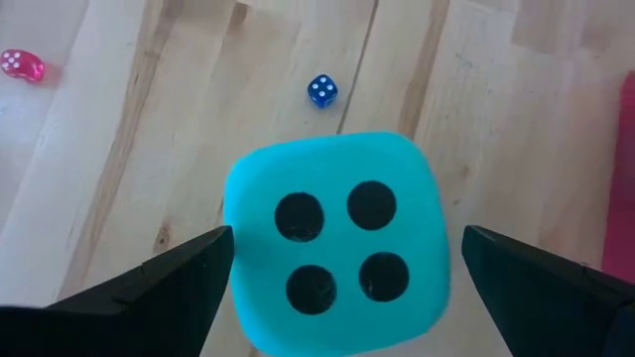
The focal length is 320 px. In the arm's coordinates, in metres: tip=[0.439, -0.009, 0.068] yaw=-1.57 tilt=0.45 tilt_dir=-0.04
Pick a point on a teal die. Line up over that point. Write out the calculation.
Teal die: pixel (333, 216)
Spot straight below the gripper: (348, 236)
Gap right in the picture ≈ -0.006 m
Gap up in the picture ≈ 0.007 m
Picture right, in the arm's axes = (cos(yaw), sin(yaw)) = (cos(-1.57), sin(-1.57)) = (0.001, -1.000)
Picture up, in the arm's axes = (-sin(yaw), cos(yaw)) = (1.000, 0.001)
Move = gap right × picture right + gap up × picture up = -0.006 × (0.001, -1.000) + 0.007 × (1.000, 0.001) = (0.007, 0.006) m
Goal = tip + move = (0.439, -0.009) + (0.007, 0.006) = (0.446, -0.003) m
Distance to move = √(0.007² + 0.006²) = 0.009 m
Lined up before the move (within 0.02 m)? 0.009 < 0.02, so yes
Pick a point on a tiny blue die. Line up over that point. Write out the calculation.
Tiny blue die: pixel (322, 88)
Spot straight below the gripper: (348, 236)
Gap right in the picture ≈ -0.008 m
Gap up in the picture ≈ 0.080 m
Picture right, in the arm's axes = (cos(yaw), sin(yaw)) = (cos(-1.57), sin(-1.57)) = (0.001, -1.000)
Picture up, in the arm's axes = (-sin(yaw), cos(yaw)) = (1.000, 0.001)
Move = gap right × picture right + gap up × picture up = -0.008 × (0.001, -1.000) + 0.080 × (1.000, 0.001) = (0.080, 0.008) m
Goal = tip + move = (0.439, -0.009) + (0.080, 0.008) = (0.519, -0.001) m
Distance to move = √(0.080² + 0.008²) = 0.080 m
Lined up before the move (within 0.02 m)? 0.080 ≥ 0.02, so no
